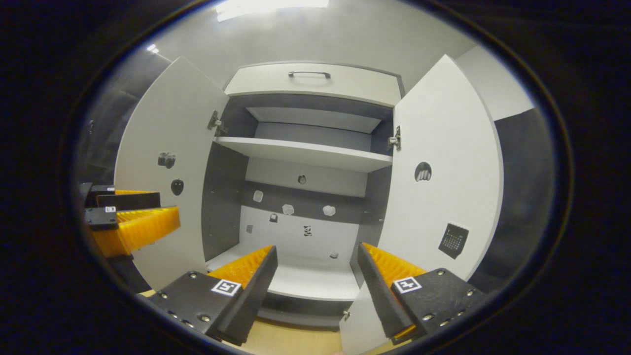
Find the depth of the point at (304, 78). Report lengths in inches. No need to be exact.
Estimated at 14 in.
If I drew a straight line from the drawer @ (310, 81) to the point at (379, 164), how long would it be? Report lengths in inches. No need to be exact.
About 13 in.
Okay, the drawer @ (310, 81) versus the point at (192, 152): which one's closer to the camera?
The point at (192, 152) is closer.
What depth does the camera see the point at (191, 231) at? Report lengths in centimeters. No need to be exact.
Roughly 31 cm from the viewpoint.
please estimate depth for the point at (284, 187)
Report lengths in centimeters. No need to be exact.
The point at (284, 187) sits about 66 cm away.
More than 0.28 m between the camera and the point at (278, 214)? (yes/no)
Yes.
